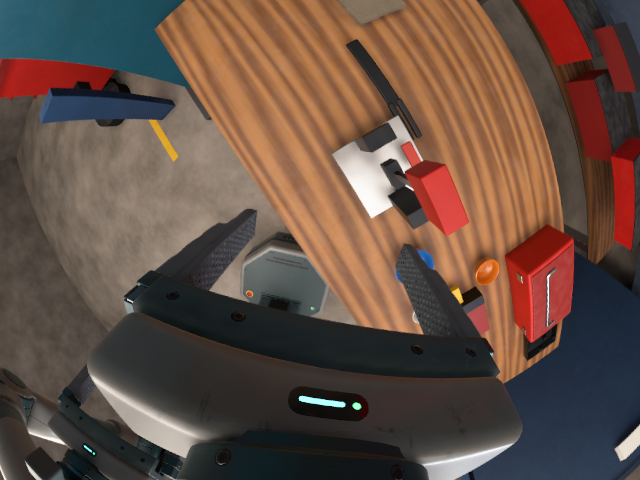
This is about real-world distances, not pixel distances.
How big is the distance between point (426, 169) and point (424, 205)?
4.9cm

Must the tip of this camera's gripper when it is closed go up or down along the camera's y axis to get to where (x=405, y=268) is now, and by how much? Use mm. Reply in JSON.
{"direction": "down", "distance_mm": 23}

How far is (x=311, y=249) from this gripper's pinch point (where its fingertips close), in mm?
462

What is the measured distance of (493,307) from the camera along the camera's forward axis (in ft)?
2.33

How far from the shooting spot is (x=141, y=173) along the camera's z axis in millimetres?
1466

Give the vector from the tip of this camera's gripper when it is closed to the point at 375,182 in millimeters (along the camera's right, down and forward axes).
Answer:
(120, -131, 332)

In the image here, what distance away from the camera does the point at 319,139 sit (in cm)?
55.9

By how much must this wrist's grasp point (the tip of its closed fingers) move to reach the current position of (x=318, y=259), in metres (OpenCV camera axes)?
(-0.012, 0.055, 0.470)

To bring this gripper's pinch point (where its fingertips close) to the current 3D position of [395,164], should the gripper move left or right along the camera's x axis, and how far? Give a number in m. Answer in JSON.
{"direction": "right", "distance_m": 0.125}

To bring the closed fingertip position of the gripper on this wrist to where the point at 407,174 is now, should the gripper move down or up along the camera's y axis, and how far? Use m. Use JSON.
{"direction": "up", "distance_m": 0.071}

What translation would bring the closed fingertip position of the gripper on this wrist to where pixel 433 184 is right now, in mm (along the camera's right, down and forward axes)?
(98, -51, -1)

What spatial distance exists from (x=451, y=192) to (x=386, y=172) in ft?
0.74

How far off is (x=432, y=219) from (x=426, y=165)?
0.199ft

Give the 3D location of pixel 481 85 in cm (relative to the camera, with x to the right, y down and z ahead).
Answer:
(43.3, -41.4, 46.0)

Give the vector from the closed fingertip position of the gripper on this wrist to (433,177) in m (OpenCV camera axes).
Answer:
(0.098, -0.057, -0.003)

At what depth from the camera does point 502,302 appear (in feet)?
2.30

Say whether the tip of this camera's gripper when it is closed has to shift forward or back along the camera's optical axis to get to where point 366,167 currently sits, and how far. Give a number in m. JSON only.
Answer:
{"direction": "forward", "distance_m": 0.321}

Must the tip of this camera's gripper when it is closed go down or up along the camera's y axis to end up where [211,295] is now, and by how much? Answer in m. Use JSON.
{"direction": "down", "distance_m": 0.019}

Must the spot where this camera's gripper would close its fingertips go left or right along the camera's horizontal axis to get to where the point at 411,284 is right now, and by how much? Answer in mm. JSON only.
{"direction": "right", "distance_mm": 59}

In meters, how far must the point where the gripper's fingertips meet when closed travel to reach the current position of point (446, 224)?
0.12
